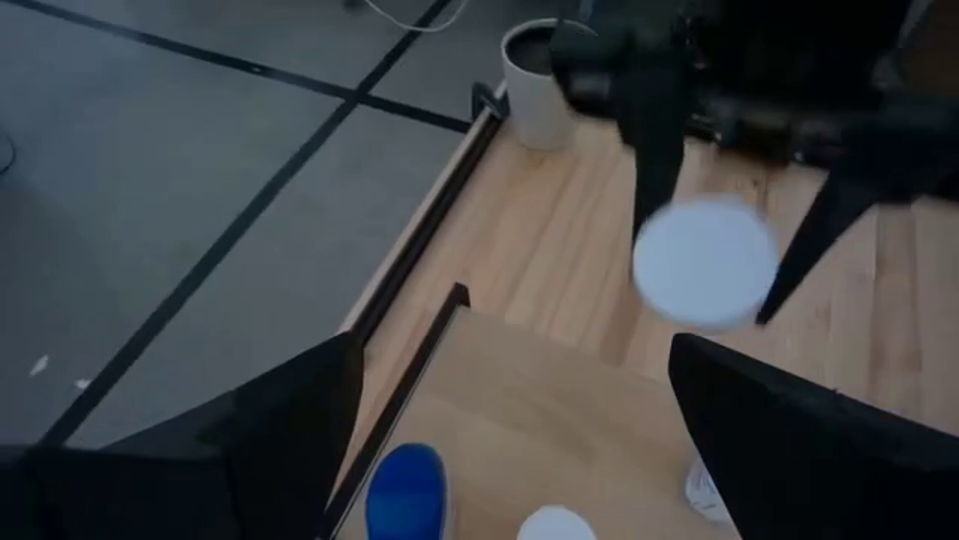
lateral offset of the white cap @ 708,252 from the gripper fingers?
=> 67 mm right
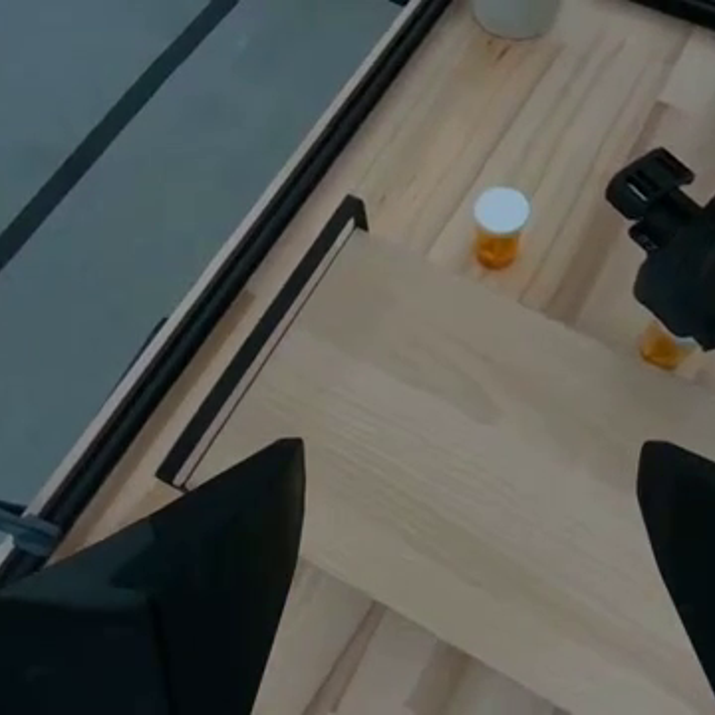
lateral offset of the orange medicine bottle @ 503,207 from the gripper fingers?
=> 52 mm right
